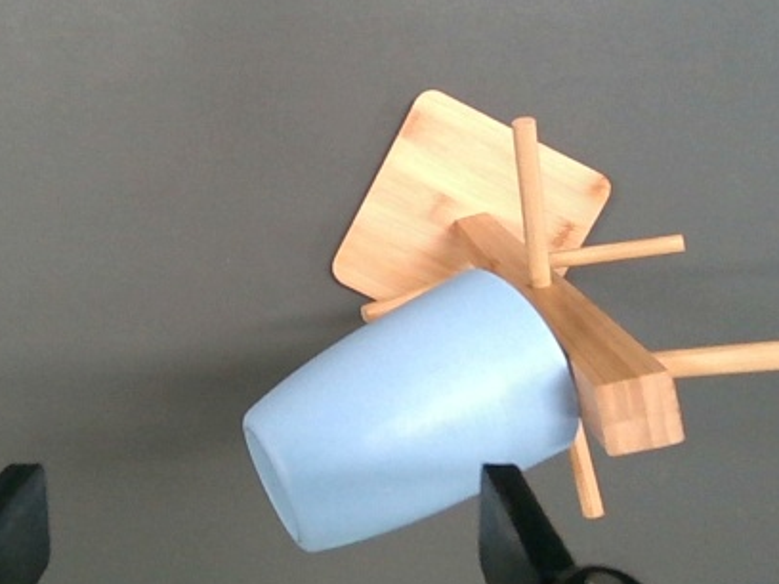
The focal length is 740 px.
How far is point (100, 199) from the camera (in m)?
0.581
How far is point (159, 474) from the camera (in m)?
0.609
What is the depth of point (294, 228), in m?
0.574
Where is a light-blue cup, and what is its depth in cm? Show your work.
Pixel: (378, 436)
Edges: (266, 487), (555, 340)
Size in the image = √((555 - 266)² + (487 - 340)²) = 324 px
Real size ≈ 11.7 cm
Depth = focal length · real size / size in the image = 740 · 11.7 / 324 = 26.7 cm
